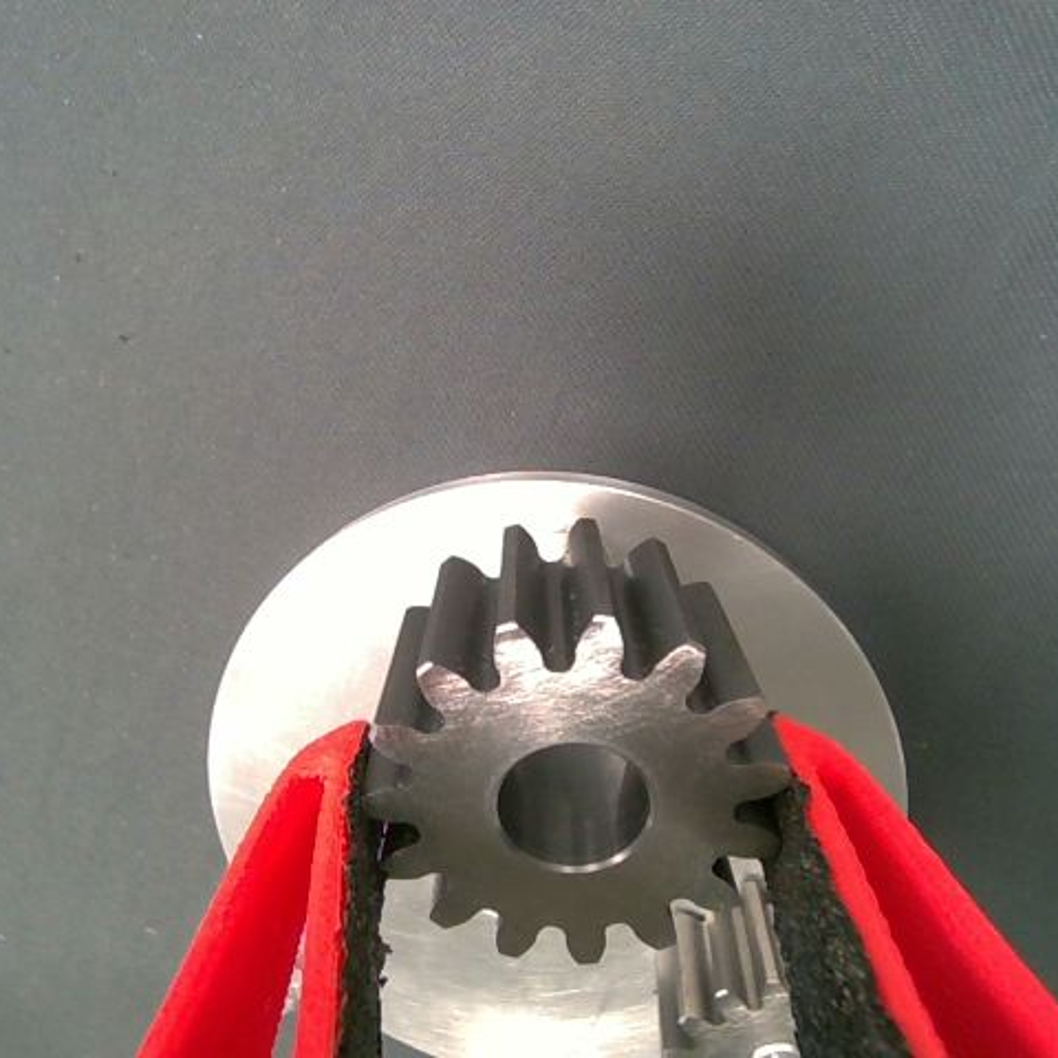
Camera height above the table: 0.15 m
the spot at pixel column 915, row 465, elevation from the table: 0.00 m
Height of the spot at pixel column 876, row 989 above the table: 0.09 m
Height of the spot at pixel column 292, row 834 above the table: 0.08 m
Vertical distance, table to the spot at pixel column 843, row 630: 0.00 m
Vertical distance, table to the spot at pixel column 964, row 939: 0.09 m
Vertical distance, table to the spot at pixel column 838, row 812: 0.08 m
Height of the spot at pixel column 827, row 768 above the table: 0.07 m
